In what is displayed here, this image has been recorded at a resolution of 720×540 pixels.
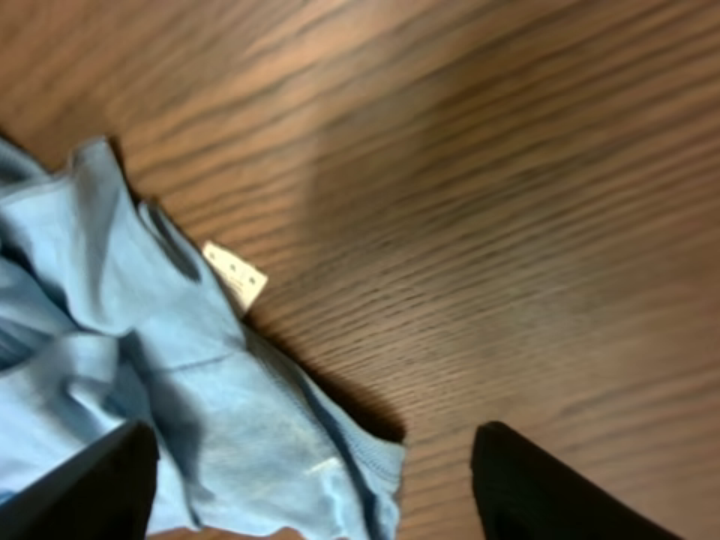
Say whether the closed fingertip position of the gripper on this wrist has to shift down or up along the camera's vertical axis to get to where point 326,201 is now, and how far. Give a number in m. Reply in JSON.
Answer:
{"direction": "up", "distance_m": 0.058}

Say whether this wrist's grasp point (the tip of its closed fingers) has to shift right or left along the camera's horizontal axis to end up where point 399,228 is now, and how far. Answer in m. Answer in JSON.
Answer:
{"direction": "right", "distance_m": 0.022}

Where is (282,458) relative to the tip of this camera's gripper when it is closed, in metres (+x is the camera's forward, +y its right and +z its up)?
(0.107, -0.023, -0.044)

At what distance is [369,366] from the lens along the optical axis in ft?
0.642

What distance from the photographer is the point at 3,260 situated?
6.09 inches

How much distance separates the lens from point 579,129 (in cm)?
14.9

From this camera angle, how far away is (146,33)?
14.5 centimetres

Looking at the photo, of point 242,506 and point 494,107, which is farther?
point 242,506

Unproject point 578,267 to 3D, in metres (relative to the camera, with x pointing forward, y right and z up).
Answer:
(0.169, 0.072, 0.001)

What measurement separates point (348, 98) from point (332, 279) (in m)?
0.064

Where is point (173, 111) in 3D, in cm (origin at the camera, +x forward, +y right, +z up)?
(15.6, -6.2, 5.3)

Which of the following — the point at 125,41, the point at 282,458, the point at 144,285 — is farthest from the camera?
the point at 282,458

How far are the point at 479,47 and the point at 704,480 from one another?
19.0 centimetres

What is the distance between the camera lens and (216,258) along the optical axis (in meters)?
0.178

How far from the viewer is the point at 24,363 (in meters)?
0.165

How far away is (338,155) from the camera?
0.519 feet

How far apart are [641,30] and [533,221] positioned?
5.8cm

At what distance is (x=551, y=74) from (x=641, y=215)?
5.3cm

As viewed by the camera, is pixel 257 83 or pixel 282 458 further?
pixel 282 458

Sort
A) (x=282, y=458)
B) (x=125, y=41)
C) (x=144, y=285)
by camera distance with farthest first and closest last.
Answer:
(x=282, y=458) > (x=144, y=285) > (x=125, y=41)

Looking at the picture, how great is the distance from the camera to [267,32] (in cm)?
14.3

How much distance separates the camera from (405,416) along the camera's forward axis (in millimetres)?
206

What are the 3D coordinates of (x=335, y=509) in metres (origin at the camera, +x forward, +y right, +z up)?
(0.213, -0.011, -0.105)

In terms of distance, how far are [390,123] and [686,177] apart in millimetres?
89

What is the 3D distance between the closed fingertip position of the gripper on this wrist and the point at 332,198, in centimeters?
9.2

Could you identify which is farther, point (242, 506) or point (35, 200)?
point (242, 506)

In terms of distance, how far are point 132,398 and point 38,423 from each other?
3.5 cm
